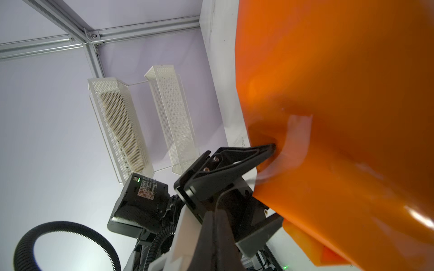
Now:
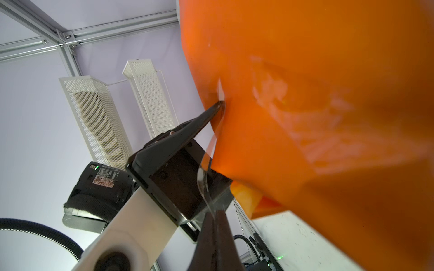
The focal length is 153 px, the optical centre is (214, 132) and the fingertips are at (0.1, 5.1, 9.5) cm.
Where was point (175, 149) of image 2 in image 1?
[227, 182]
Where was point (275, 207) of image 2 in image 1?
[340, 260]
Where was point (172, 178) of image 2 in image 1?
[217, 202]
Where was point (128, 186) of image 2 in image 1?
[165, 198]
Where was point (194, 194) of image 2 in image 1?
[233, 216]
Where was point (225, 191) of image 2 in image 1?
[272, 223]
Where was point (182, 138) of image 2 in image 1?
[235, 175]
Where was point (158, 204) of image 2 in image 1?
[201, 223]
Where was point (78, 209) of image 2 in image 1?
[124, 218]
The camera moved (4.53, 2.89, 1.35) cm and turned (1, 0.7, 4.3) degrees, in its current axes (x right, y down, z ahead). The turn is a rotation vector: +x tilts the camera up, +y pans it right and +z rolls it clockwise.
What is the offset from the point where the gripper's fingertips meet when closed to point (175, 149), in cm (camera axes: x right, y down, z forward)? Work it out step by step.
In image 1: (227, 182)
Lens distortion: small
Without the rotation = (227, 182) rotated by (-1, -0.7, -4.3) degrees = (229, 184)
Parallax in x = 229 - 175 = 54 px
Pixels from centre = 229 - 214 = 15 px
Depth = (focal length * move right - pixels from centre * move ahead) / parallax = (153 * 4.53 - 15 * 1.35) / 54 = (693.09 - 20.25) / 54 = 672.84 / 54 = 12.5 cm
Right of the camera = (x - centre x) * depth / focal length = (175 - 214) * 12.5 / 153 = -3.2 cm
Down from the camera = (y - centre y) * depth / focal length = (149 - 132) * 12.5 / 153 = 1.4 cm
Offset = (right, down, depth) - fingertips = (-3.2, 1.4, 12.5) - (0.1, 5.1, 9.5) = (-3.3, -3.7, 3.0) cm
If I closed now, would that point be between the fingertips? no
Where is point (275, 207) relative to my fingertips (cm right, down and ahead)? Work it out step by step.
In image 1: (340, 260)
Lens distortion: small
Without the rotation = (340, 260) rotated by (-1, -0.7, -4.3) degrees = (348, 253)
Parallax in x = 348 - 275 = 73 px
Pixels from centre = 348 - 214 = 134 px
Depth = (focal length * move right - pixels from centre * move ahead) / parallax = (153 * 4.53 - 134 * 1.35) / 73 = (693.09 - 180.9) / 73 = 512.19 / 73 = 7.0 cm
Right of the camera: about 2.8 cm
Down from the camera: about 3.2 cm
Offset = (right, down, depth) - fingertips = (2.8, 3.2, 7.0) - (0.1, 5.1, 9.5) = (2.7, -1.9, -2.5) cm
If I closed now, would that point be between the fingertips? no
